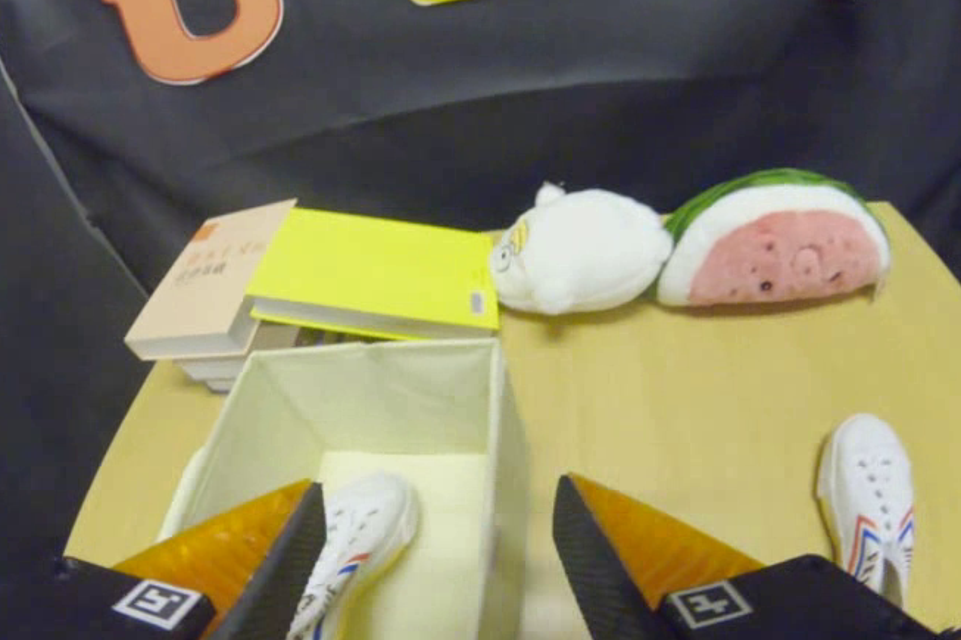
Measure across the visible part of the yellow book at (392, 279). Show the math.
True size: about 25.5 cm
Edge pixels: (261, 262), (495, 294)
Apparent size = sqrt((495 - 261)^2 + (294 - 262)^2) = 236 px
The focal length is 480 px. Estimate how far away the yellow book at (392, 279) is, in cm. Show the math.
Distance = focal length * true size / apparent size = 480 * 25.5 / 236 = 51.9 cm
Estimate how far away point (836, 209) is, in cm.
35.0
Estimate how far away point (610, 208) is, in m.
0.458
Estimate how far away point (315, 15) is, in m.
0.511
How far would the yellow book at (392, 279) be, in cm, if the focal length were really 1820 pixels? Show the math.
Distance = focal length * true size / apparent size = 1820 * 25.5 / 236 = 196.7 cm
